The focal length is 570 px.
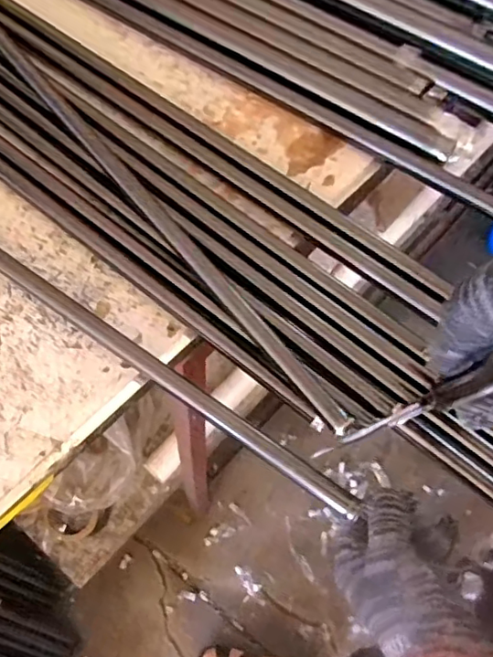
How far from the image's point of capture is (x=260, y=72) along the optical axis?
59.1 centimetres

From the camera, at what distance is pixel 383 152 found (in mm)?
557

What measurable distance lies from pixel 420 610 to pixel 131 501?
69.8 cm

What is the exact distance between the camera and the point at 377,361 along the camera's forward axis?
0.452 meters

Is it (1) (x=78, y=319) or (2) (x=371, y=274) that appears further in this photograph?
(2) (x=371, y=274)

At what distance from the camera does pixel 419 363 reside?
17.78 inches

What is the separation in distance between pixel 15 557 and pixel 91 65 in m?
0.865

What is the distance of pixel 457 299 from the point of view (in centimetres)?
36.7

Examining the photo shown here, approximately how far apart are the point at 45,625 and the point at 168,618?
245mm

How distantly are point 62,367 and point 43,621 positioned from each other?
779 mm

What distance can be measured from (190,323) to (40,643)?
841mm

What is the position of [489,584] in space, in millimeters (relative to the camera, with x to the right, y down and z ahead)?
(175, 186, 405)

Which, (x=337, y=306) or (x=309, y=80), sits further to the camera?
(x=309, y=80)

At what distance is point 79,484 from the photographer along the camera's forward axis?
34.35 inches

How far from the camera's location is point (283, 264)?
0.490 metres

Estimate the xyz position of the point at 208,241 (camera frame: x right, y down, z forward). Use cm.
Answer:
(-3.3, -6.9, 49.1)

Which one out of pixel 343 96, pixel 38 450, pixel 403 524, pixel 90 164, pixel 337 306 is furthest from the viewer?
pixel 343 96

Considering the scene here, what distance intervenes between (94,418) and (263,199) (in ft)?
0.787

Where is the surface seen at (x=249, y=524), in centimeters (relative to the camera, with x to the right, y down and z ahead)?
(0.6, 42.2, 116.7)

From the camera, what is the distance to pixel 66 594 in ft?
3.417

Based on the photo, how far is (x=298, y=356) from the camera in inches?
17.65

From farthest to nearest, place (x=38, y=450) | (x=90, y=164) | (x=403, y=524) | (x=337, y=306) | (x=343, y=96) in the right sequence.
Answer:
1. (x=343, y=96)
2. (x=90, y=164)
3. (x=337, y=306)
4. (x=38, y=450)
5. (x=403, y=524)

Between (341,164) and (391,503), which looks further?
(341,164)
